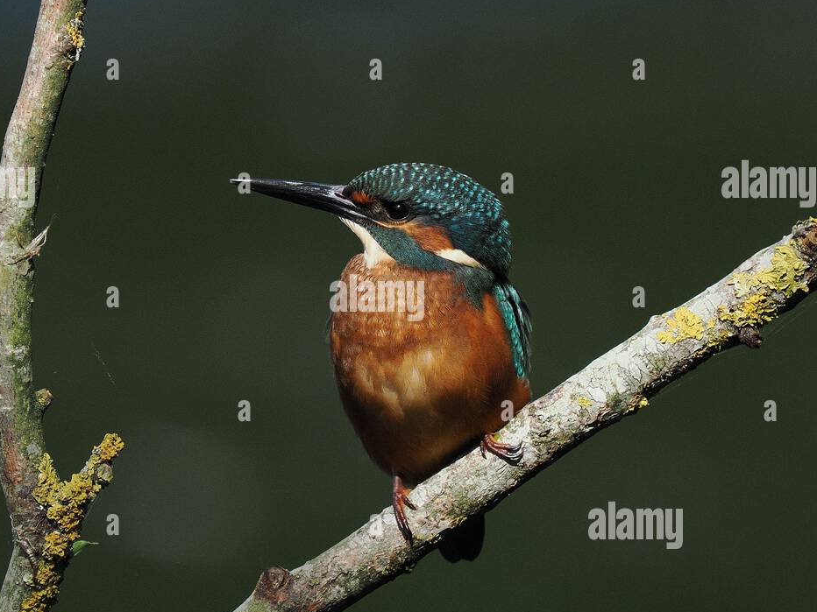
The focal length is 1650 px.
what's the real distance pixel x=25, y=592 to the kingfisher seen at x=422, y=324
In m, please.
0.180 m
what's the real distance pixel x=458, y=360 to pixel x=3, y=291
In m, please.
0.184 m
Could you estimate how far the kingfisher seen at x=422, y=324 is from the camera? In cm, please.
54.4 cm
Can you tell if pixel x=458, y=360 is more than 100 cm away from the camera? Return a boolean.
false
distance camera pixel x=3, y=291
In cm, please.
40.0 cm
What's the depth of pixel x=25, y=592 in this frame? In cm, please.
41.3 cm
